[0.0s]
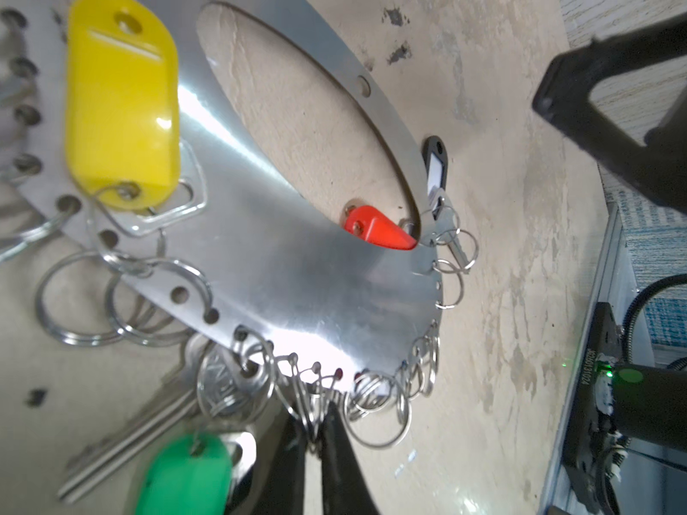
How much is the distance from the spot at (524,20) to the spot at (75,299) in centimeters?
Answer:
38.7
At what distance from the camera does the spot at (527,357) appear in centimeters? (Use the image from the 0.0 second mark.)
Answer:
23.1
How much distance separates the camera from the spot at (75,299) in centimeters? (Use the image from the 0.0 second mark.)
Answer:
6.2
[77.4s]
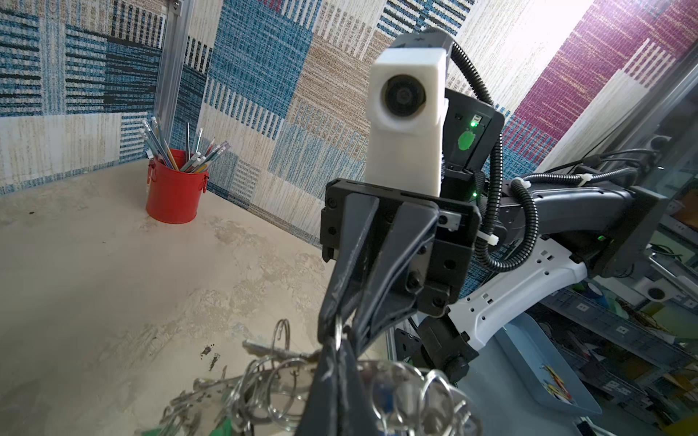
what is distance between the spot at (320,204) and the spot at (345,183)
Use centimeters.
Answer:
53.2
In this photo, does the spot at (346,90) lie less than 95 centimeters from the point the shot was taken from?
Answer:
yes
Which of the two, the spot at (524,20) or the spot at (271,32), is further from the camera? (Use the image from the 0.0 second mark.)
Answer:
spot at (524,20)
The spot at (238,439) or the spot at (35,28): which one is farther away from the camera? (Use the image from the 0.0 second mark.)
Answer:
spot at (238,439)
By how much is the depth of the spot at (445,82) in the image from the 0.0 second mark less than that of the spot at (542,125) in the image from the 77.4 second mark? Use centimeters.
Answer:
38.2
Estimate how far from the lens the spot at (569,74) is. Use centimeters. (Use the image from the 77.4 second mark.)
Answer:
52.0
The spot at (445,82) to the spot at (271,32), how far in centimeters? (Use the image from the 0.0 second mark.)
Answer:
12.0
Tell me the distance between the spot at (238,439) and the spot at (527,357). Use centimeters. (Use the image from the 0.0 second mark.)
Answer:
22.2
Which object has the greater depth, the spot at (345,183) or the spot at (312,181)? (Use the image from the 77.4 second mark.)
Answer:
spot at (312,181)
